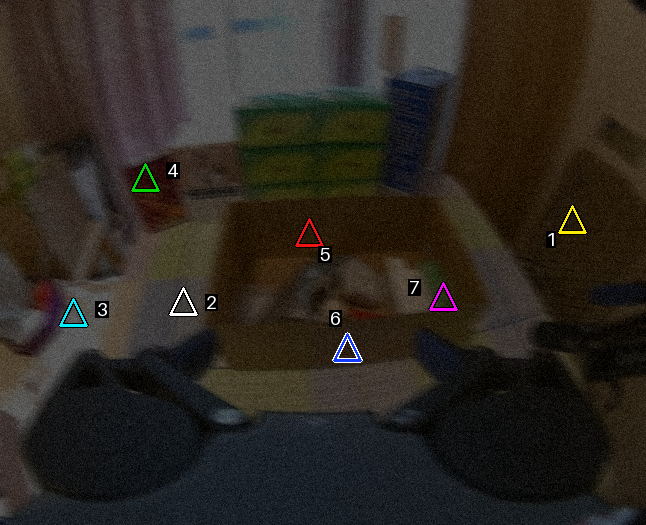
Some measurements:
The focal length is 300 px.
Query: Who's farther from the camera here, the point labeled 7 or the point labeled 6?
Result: point labeled 7
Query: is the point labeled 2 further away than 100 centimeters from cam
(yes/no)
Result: No.
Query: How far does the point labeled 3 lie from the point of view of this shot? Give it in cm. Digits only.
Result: 73.3
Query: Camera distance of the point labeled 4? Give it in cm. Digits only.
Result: 48.4
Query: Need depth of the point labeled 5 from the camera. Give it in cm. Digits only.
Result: 49.4
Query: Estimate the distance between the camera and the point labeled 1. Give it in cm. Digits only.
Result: 67.4
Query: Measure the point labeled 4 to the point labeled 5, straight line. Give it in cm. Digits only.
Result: 32.6
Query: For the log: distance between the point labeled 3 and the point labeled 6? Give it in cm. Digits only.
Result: 91.9
